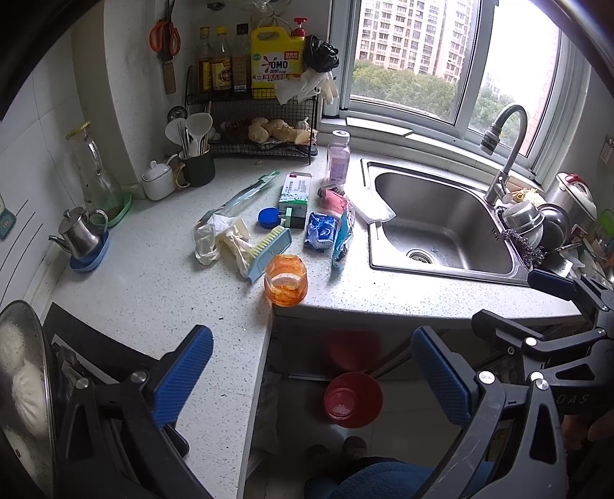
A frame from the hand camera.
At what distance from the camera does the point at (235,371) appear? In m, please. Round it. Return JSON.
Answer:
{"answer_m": 0.26}
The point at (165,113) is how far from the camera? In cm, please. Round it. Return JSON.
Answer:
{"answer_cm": 45}
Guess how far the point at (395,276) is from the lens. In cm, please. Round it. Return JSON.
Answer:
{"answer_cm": 37}
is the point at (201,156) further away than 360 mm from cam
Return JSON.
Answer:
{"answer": true}
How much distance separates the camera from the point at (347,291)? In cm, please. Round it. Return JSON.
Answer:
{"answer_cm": 35}
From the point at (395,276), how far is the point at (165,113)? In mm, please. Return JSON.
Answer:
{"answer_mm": 680}
